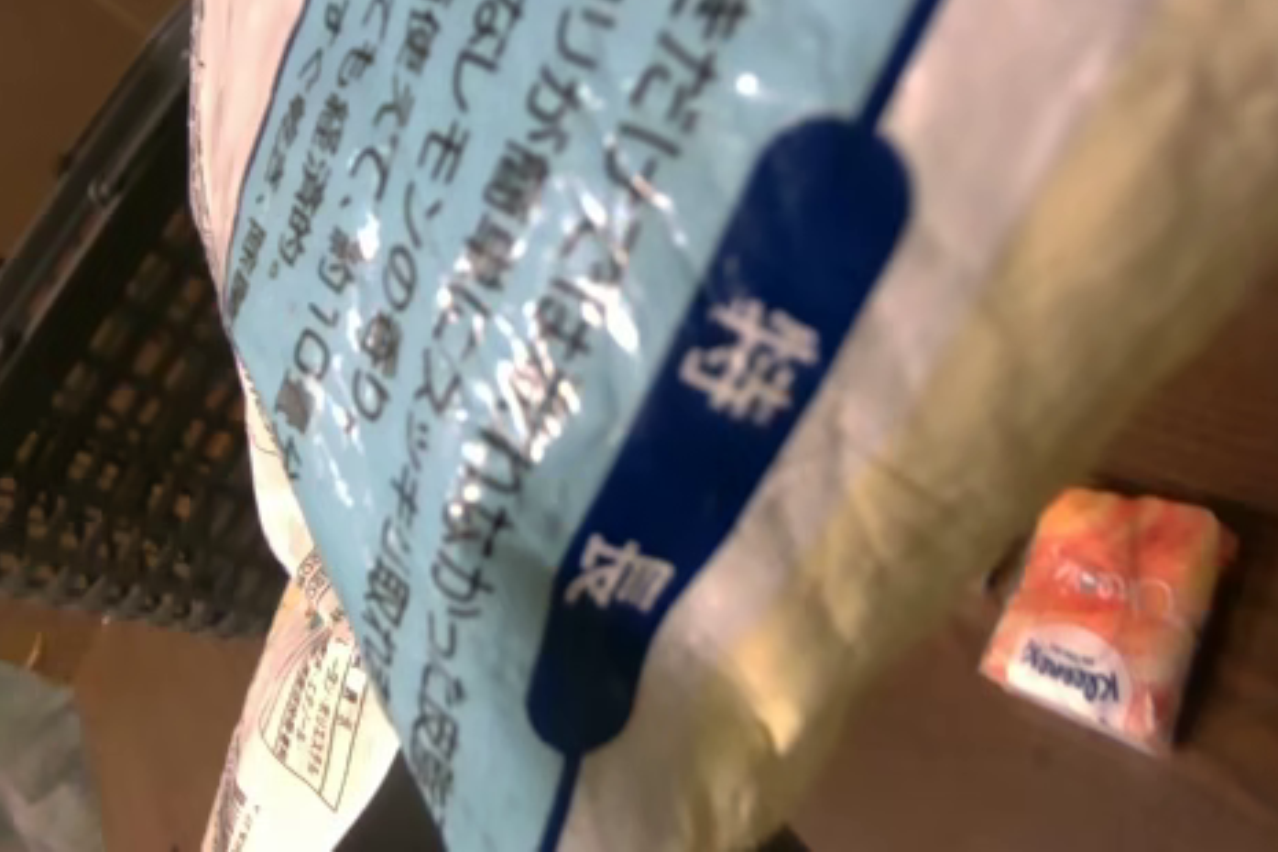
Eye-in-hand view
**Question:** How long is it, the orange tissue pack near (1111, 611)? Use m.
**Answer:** approx. 0.075 metres

